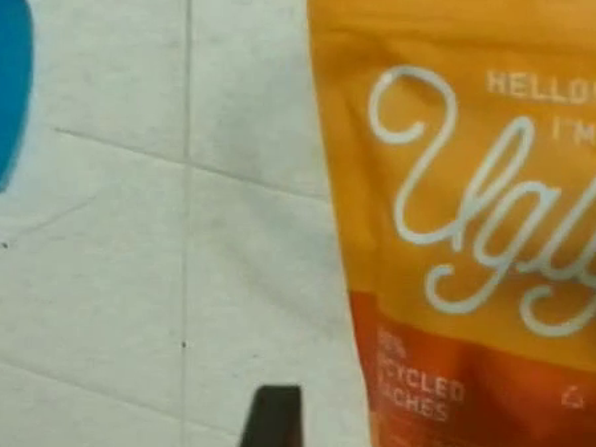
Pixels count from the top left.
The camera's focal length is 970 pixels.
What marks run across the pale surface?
Thin grey lines that cross each other
Give an estimate of the distance between the orange bag at (x=556, y=196) and the point at (x=489, y=426).
6.6 centimeters
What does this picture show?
An orange and red pouch with white lettering lies on a pale surface with thin lines across it, with part of a blue object at the left edge and a blurry dark shape at the bottom.
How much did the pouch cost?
The photo doesn't show what it cost.
The point at (x=73, y=399) — depth?
39.4 centimeters
